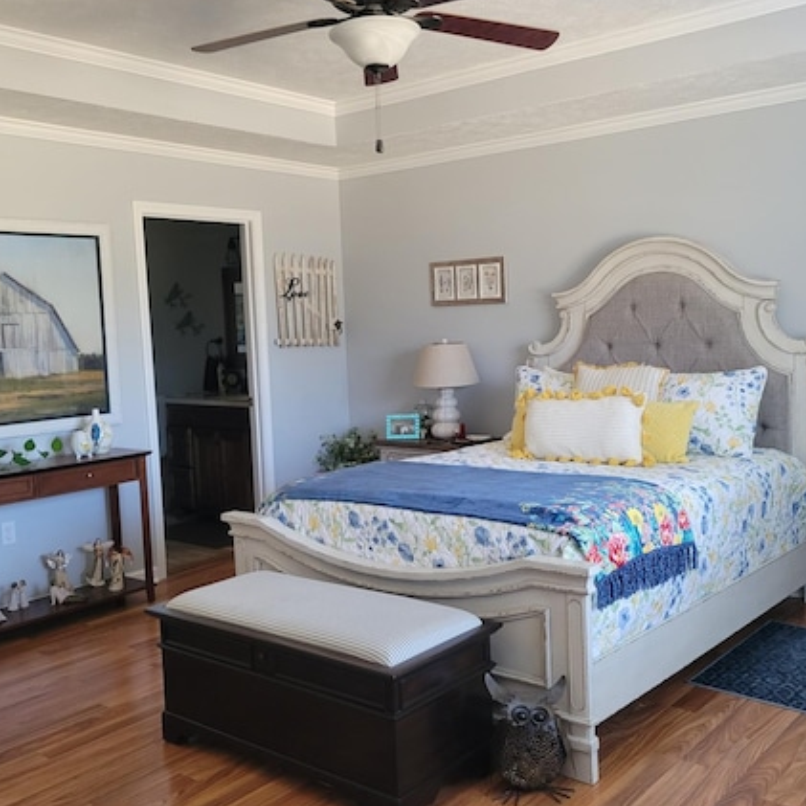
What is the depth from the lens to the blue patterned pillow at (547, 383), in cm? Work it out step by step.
Edge pixels: (515, 381), (573, 381)
Actual size parallel to the image plane ≈ 29.7 cm
Size in the image = 573 − 515 = 58 px
Focal length ≈ 910 px
Depth = focal length × actual size ÷ size in the image = 910 × 29.7 ÷ 58 = 466.0 cm
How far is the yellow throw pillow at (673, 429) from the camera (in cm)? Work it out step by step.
Edge pixels: (669, 401), (669, 463)
Actual size parallel to the image plane ≈ 26.8 cm
Size in the image = 463 − 401 = 62 px
Depth = focal length × actual size ÷ size in the image = 910 × 26.8 ÷ 62 = 393.4 cm
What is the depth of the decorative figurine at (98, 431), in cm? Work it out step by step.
Edge pixels: (94, 407), (103, 453)
Actual size parallel to the image plane ≈ 22.9 cm
Size in the image = √((103 − 94)² + (453 − 407)²) = 47 px
Depth = focal length × actual size ÷ size in the image = 910 × 22.9 ÷ 47 = 443.4 cm
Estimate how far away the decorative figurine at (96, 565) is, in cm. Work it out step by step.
Edge pixels: (97, 539), (97, 586)
Actual size parallel to the image plane ≈ 24.2 cm
Size in the image = 586 − 539 = 47 px
Depth = focal length × actual size ÷ size in the image = 910 × 24.2 ÷ 47 = 468.6 cm
